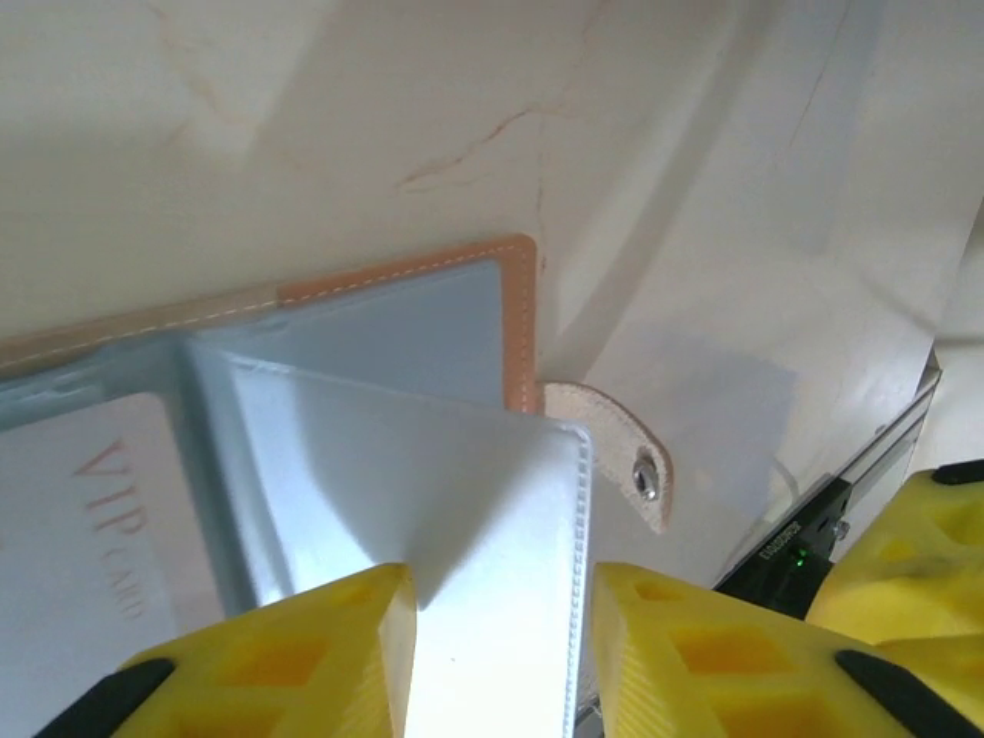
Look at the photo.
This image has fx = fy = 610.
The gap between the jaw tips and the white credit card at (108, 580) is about 0.059 metres.
